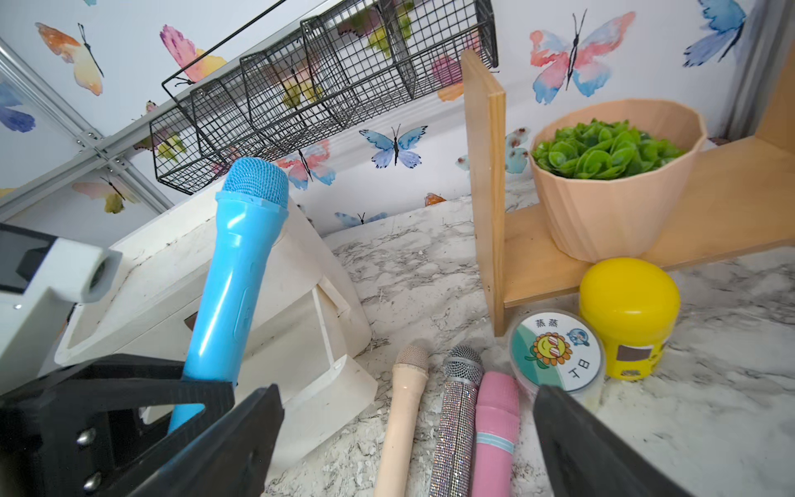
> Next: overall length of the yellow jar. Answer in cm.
12.0
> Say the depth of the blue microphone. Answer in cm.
19.0
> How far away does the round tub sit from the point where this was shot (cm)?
27.1
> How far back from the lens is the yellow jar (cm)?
24.2
